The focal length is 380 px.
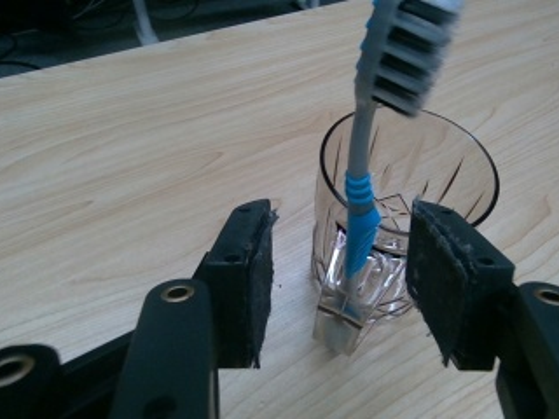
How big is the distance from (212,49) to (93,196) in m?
0.201

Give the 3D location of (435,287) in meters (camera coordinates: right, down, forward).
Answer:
(0.036, 0.018, 0.084)

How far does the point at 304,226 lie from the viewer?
10.31 inches

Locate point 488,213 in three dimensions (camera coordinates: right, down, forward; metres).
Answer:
(0.083, 0.002, 0.145)

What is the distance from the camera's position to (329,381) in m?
0.202

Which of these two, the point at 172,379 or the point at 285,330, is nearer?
the point at 172,379

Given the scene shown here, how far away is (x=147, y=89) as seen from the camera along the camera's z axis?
347 millimetres

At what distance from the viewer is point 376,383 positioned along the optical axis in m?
0.201

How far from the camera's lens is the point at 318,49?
0.394m

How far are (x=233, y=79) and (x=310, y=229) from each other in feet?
0.593

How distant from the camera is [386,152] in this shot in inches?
8.12

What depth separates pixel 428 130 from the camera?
186mm

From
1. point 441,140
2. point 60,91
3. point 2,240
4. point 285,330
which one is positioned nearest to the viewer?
point 441,140

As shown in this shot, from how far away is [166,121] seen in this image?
323mm

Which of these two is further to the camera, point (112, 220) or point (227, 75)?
point (227, 75)

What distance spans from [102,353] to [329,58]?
37.6 centimetres

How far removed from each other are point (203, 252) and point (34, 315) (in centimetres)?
9.9

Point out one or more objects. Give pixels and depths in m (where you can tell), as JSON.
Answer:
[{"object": "toothbrush", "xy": [362, 217], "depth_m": 0.124}, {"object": "glass", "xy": [458, 175]}]
